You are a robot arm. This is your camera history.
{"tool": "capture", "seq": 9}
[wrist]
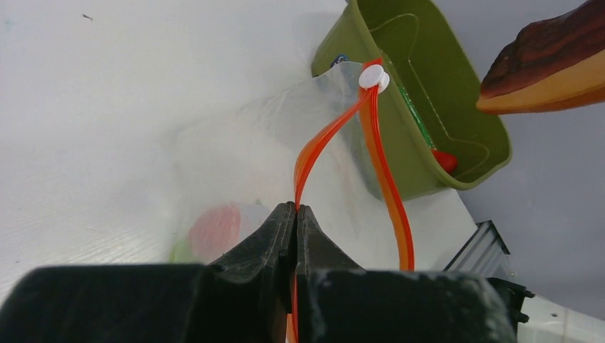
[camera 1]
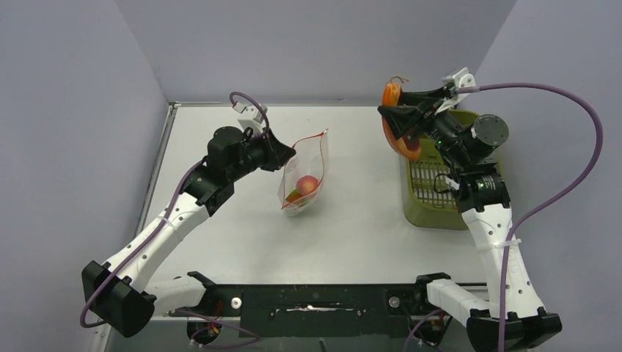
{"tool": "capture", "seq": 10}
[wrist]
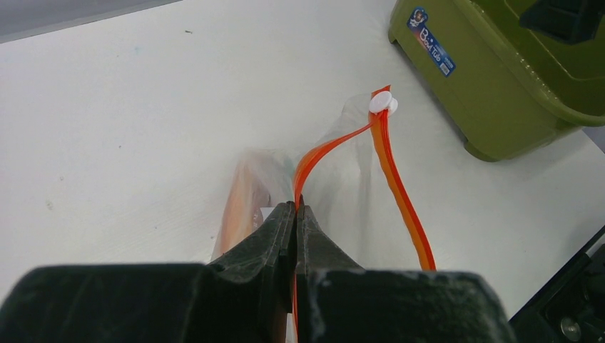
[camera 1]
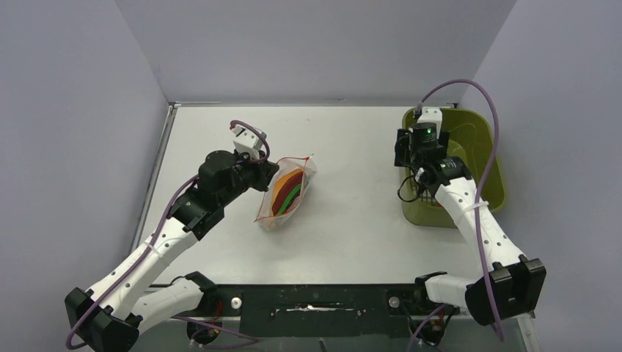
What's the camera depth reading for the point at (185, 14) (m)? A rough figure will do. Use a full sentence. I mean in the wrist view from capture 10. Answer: Looking through the camera, the point at (185, 14) is about 0.51m away.
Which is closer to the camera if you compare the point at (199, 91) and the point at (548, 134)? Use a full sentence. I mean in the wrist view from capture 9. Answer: Between the point at (199, 91) and the point at (548, 134), the one that comes first in depth is the point at (199, 91).
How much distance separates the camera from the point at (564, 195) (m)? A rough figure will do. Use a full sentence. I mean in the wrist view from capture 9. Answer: The depth of the point at (564, 195) is 0.65m.
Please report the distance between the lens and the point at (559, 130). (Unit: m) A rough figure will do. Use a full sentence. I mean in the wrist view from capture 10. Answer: The depth of the point at (559, 130) is 0.39m.
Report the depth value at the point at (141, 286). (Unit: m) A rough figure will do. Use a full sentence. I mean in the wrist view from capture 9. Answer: The distance from the camera to the point at (141, 286) is 0.03m.
